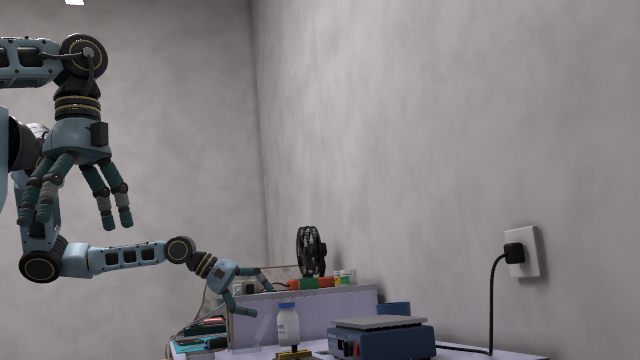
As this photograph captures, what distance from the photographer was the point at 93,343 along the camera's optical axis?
9.242 feet

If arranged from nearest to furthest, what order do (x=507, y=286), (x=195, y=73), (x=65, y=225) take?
(x=507, y=286) → (x=65, y=225) → (x=195, y=73)

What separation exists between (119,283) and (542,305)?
2.42 m

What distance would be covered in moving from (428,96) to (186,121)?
2120mm

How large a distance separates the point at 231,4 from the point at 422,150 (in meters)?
2.38

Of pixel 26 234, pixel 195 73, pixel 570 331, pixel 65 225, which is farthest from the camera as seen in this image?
pixel 195 73

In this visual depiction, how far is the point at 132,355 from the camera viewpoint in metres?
2.85

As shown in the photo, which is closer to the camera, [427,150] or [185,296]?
[427,150]

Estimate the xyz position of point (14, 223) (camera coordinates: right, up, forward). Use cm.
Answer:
(-149.0, -21.2, 282.9)

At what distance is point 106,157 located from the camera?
806 mm

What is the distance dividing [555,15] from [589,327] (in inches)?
17.95

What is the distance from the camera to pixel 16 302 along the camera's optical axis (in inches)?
108.82

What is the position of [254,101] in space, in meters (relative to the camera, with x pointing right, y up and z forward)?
(-0.370, 0.443, 3.276)

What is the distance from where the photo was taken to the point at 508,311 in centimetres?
100.6

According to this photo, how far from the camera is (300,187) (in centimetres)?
240.6

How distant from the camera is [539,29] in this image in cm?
90.0

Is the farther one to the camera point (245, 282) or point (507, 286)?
point (245, 282)

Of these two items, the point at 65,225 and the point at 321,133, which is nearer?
the point at 321,133

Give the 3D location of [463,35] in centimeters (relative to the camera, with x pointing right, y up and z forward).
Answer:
(27.6, 27.8, 111.7)

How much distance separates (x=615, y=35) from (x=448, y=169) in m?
0.48

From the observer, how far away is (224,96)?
3235 millimetres

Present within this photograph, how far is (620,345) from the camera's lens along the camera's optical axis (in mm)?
764

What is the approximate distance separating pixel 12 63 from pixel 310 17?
5.052ft
